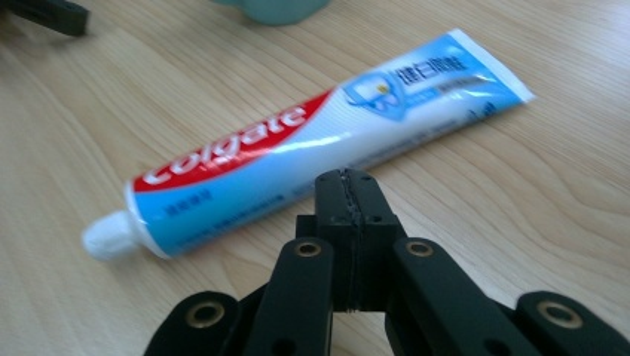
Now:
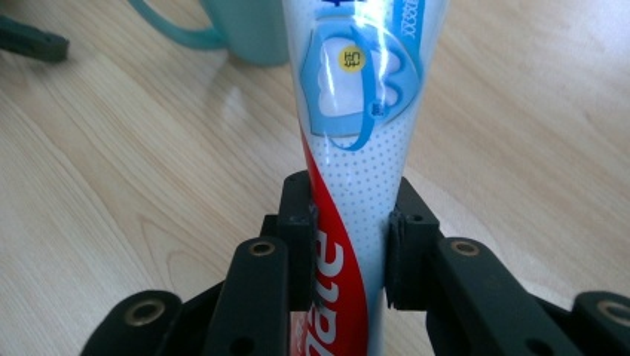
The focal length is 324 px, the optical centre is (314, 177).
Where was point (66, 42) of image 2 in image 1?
[86, 11]
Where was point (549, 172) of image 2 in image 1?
[602, 97]
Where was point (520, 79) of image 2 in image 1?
[551, 16]
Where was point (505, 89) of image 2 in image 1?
[535, 26]
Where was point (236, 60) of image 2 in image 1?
[250, 21]
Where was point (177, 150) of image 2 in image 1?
[186, 101]
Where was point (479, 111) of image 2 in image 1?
[509, 47]
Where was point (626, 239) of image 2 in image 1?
out of view
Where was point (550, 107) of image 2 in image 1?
[590, 38]
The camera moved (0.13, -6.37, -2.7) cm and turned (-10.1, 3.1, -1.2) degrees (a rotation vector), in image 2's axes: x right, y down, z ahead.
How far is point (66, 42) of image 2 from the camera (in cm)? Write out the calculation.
Match in image 1: (86, 11)
Lens distortion: small
With the camera's turn undone = (86, 11) rotated by (10.1, -3.1, 1.2) degrees = (33, -85)
Parallax in y = -85 - 42 = -127 px
Pixels from centre = -85 - 177 = -262 px
Depth = (focal length * move down - pixels from centre * move ahead) / parallax = (324 * (-6.37) - (-262) * (-2.7)) / (-127) = (-2063.88 - 707.4) / (-127) = -2771.28 / (-127) = 21.8 cm
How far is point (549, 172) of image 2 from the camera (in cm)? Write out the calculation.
Match in image 1: (602, 97)
Lens distortion: small
With the camera's turn undone = (602, 97) rotated by (10.1, -3.1, 1.2) degrees = (590, 45)
Parallax in y = 45 - 172 = -127 px
Pixels from centre = 45 - 177 = -132 px
Depth = (focal length * move down - pixels from centre * move ahead) / parallax = (324 * (-6.37) - (-132) * (-2.7)) / (-127) = (-2063.88 - 356.4) / (-127) = -2420.28 / (-127) = 19.1 cm
